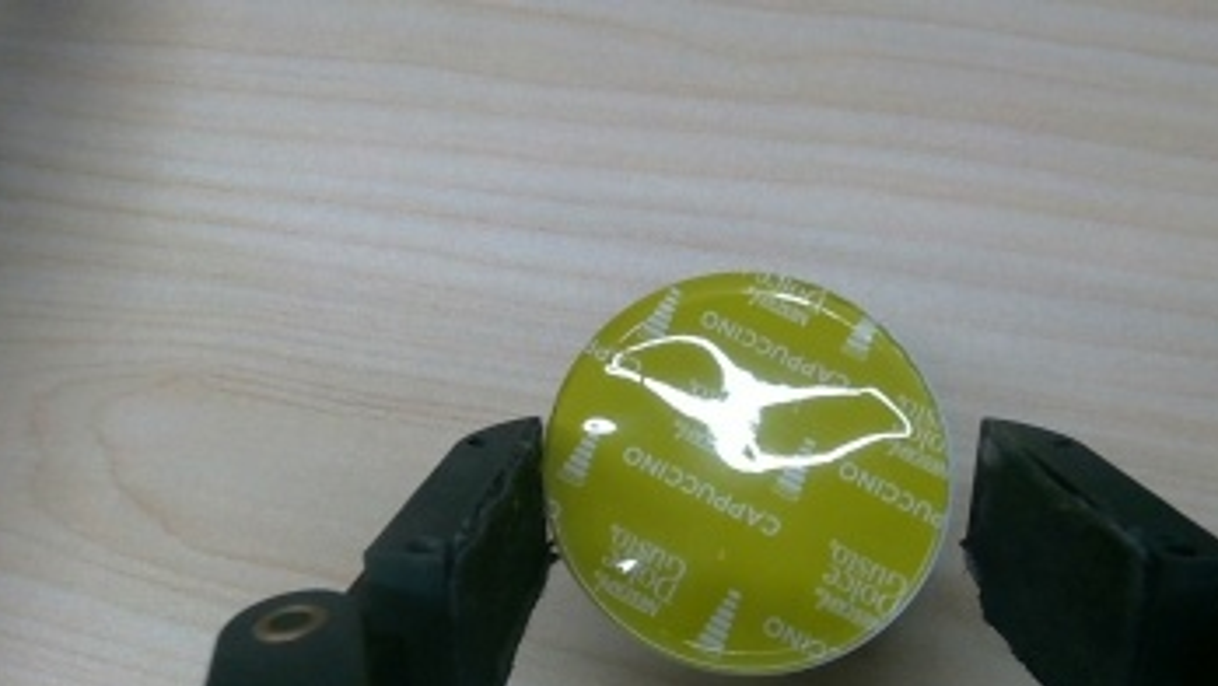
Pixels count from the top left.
- Not the length, the width: how wide is the lid? No need to be exact. Tell me briefly.
- The physical width of the lid comes out to 4 centimeters.
- camera to the lid distance pls
No need to be exact. Tell me briefly.
- Relative to the camera, the lid sits at a depth of 8 centimeters.
